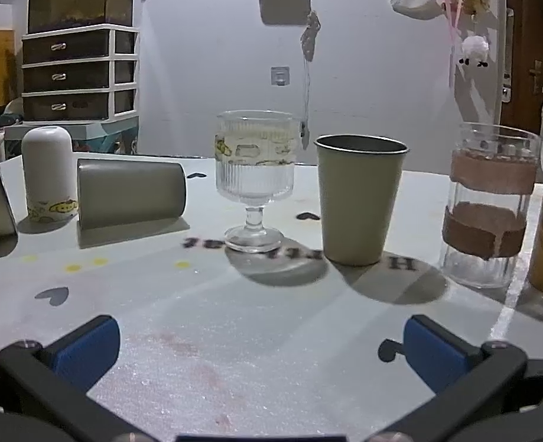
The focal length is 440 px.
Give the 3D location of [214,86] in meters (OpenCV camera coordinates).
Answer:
(-0.177, -0.413, 1.307)

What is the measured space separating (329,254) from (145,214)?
197 mm

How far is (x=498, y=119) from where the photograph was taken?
3.841 ft

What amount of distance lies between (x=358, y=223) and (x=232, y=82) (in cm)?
104.0

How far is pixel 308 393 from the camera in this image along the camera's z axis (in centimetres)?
22.9

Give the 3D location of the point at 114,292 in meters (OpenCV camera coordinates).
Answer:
(-0.121, 0.055, 0.323)

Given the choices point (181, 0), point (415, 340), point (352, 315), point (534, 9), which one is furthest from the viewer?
point (534, 9)

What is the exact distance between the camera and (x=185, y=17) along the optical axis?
4.074ft

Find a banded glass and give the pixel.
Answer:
[490,205]

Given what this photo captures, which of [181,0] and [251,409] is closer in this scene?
[251,409]

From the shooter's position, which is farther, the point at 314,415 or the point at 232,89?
the point at 232,89

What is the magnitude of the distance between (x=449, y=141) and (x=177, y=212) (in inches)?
40.11

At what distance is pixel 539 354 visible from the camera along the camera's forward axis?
248 mm

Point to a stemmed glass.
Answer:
(254, 184)

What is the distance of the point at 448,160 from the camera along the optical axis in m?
1.25

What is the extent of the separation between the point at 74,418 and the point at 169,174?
402 millimetres

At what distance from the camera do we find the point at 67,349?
98 millimetres

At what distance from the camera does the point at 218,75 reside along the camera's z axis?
129.1 centimetres

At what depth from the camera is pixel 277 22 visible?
1203 mm

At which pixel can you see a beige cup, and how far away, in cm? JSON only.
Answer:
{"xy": [360, 205], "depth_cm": 35.5}
